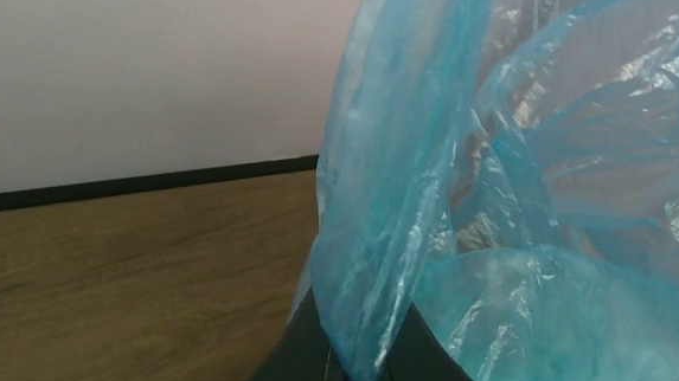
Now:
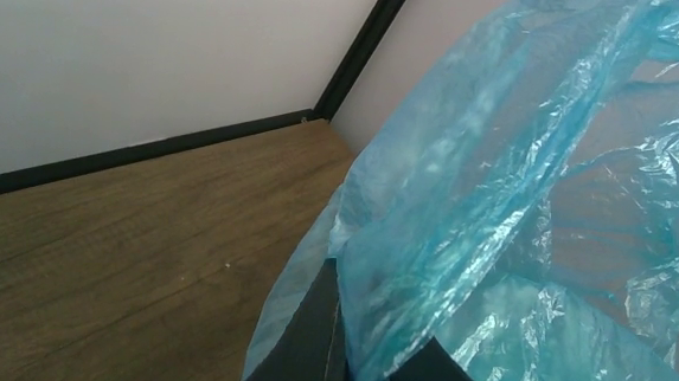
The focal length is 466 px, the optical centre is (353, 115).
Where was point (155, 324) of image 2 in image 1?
[287, 313]
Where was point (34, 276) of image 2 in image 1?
[199, 256]
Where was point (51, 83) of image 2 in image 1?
[224, 102]
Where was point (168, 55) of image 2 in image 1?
[314, 84]
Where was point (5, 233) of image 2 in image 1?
[180, 219]
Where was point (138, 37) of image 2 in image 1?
[293, 68]
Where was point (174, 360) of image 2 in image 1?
hidden
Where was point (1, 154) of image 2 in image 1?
[181, 156]
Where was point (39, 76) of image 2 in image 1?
[217, 95]
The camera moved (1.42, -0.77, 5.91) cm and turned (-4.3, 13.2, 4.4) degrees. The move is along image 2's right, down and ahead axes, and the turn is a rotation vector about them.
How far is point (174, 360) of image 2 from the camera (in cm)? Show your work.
In image 1: hidden, so can't triangulate
Depth by eye ≈ 41.5 cm
